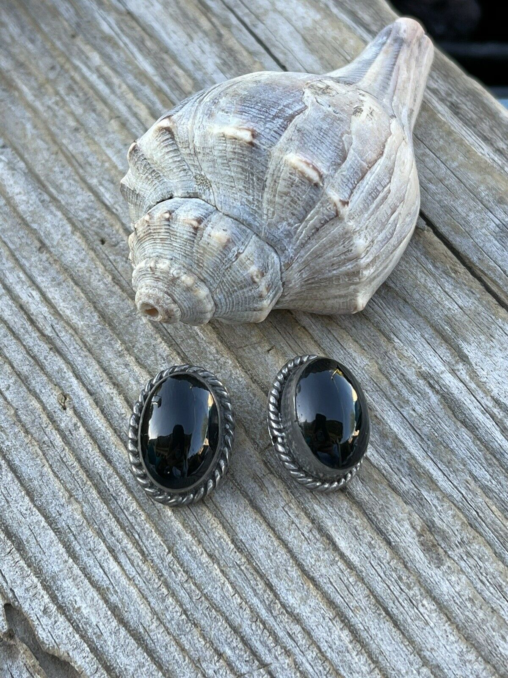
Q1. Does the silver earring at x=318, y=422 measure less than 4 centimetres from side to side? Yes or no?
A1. Yes

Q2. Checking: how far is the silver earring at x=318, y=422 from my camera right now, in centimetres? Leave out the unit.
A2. 14.8

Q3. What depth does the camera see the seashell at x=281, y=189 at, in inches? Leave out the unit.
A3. 6.0

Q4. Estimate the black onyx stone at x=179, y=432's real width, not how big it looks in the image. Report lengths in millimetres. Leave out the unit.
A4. 12

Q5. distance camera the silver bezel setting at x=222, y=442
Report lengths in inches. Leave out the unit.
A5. 6.1

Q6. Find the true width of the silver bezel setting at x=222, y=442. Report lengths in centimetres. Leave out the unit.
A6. 1.7

